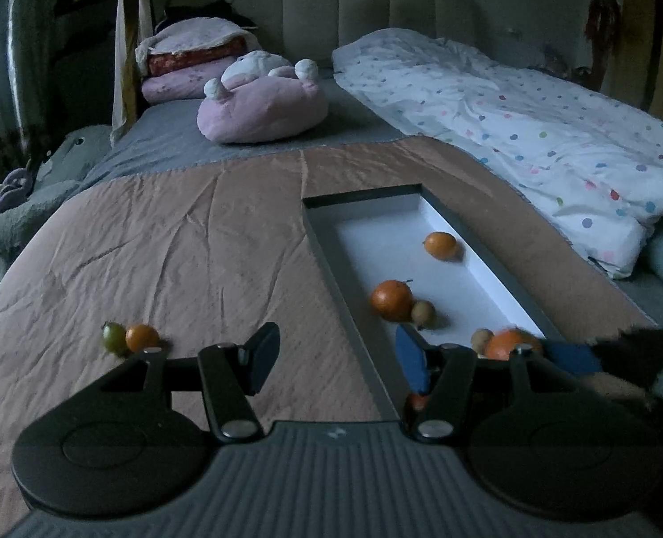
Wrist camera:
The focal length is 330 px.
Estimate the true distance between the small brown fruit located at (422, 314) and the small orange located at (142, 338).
About 26.5 centimetres.
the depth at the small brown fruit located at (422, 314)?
About 29.7 centimetres.
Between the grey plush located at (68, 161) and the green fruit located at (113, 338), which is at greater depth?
The grey plush.
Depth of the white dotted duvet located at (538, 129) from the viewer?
About 54.0 centimetres.
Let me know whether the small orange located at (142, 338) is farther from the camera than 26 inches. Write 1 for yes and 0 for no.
0
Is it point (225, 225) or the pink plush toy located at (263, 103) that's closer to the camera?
Point (225, 225).
